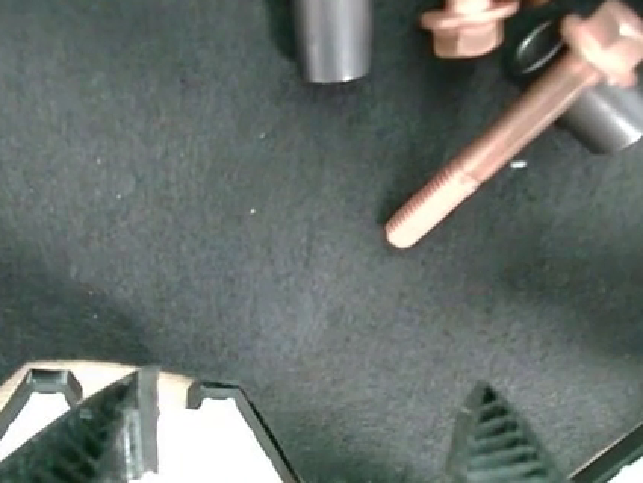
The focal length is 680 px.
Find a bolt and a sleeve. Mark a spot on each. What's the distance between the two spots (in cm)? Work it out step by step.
Bolt: pixel (498, 132), depth ≈ 16.0 cm
Sleeve: pixel (332, 6), depth ≈ 14.5 cm
Offset in the image plane ≈ 4.7 cm
Depth offset = 16.0 - 14.5 = 1.5 cm
Total distance = √(offset in the image plane² + depth offset²) = √(4.7² + 1.5²) = 4.9 cm
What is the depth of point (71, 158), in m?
0.178
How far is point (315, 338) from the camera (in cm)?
20.8
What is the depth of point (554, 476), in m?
0.098
